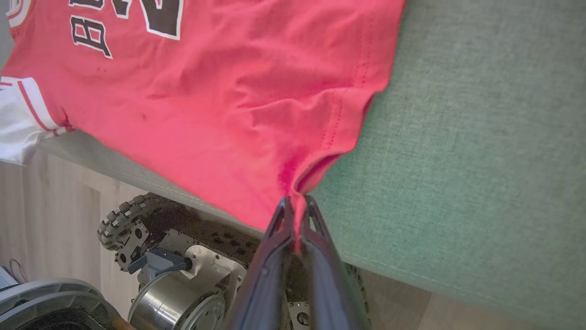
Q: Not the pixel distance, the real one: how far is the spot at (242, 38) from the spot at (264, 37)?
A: 0.7 in.
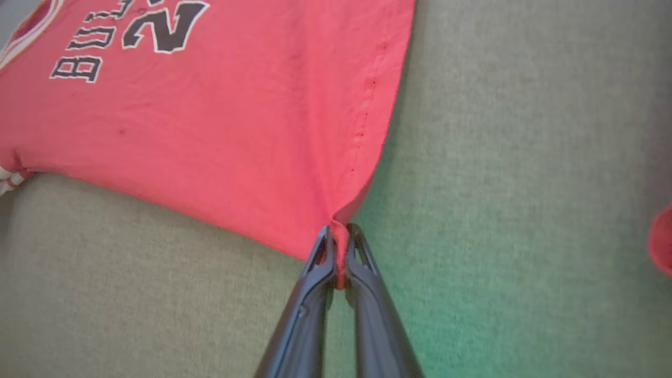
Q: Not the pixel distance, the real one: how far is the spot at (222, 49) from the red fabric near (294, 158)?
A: 4.1 in.
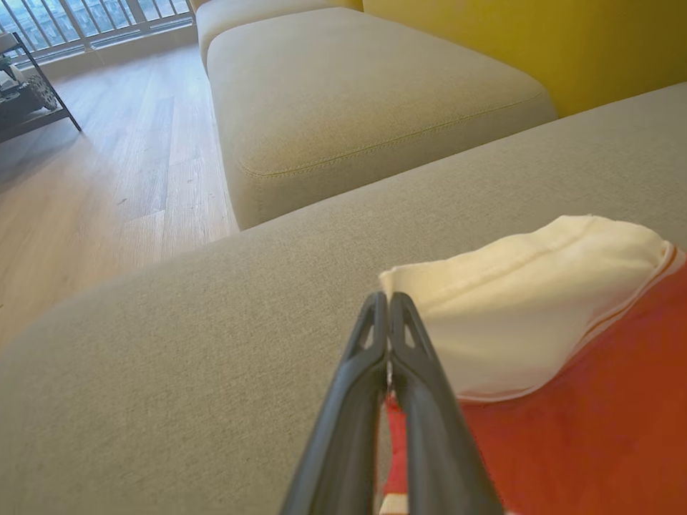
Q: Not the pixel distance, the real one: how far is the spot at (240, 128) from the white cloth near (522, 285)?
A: 23.9 in.
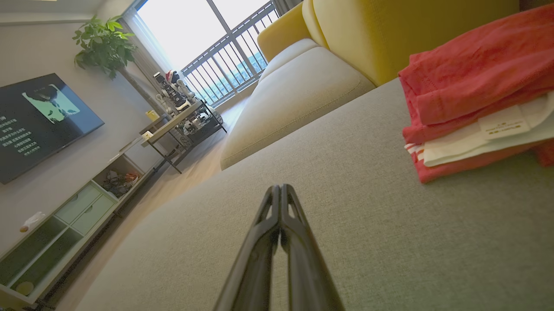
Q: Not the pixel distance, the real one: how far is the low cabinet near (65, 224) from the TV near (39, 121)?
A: 44.4 in.
